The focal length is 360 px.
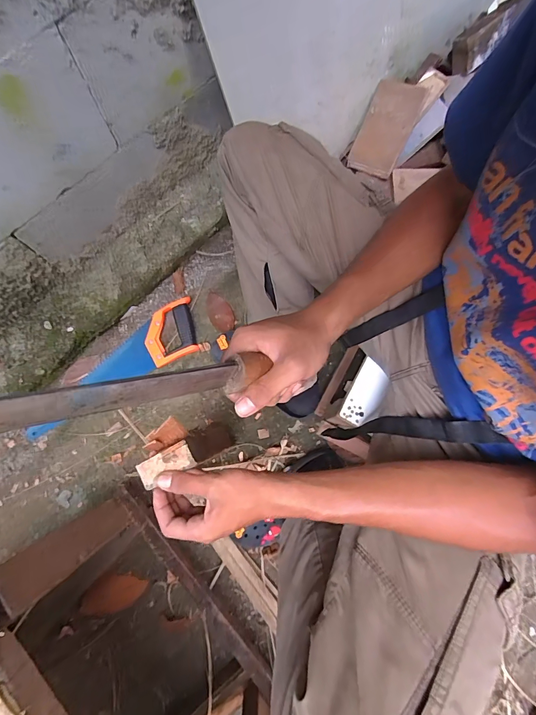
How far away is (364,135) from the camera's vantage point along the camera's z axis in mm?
816

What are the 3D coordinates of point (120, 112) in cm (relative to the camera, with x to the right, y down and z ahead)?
(-23.0, -38.3, 53.8)

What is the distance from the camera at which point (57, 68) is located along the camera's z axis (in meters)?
0.429

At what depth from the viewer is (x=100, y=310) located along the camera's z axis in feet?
2.472

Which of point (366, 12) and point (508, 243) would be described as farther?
point (366, 12)

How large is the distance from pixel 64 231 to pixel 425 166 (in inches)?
31.45

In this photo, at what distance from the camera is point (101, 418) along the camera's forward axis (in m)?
0.766

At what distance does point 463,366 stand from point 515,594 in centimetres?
21.0

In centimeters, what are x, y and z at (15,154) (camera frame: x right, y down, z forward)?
(-34.6, -27.9, 47.5)

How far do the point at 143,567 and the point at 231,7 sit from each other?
1005 millimetres

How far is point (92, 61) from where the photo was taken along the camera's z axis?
451mm

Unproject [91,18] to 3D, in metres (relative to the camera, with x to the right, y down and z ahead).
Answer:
(-0.213, -0.410, 0.411)

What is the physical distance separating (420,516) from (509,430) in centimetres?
11.3

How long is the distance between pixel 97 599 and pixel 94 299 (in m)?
0.599

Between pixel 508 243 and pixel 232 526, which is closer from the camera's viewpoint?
pixel 508 243

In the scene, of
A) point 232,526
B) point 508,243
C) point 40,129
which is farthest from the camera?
point 40,129

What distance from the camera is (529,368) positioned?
27.3 centimetres

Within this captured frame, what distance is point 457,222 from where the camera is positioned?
1.270 ft

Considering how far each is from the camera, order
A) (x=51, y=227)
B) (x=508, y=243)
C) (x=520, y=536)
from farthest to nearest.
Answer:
(x=51, y=227), (x=520, y=536), (x=508, y=243)

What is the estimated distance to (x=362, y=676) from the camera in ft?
1.003

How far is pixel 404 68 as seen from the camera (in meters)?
0.805

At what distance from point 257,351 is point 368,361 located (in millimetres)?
311
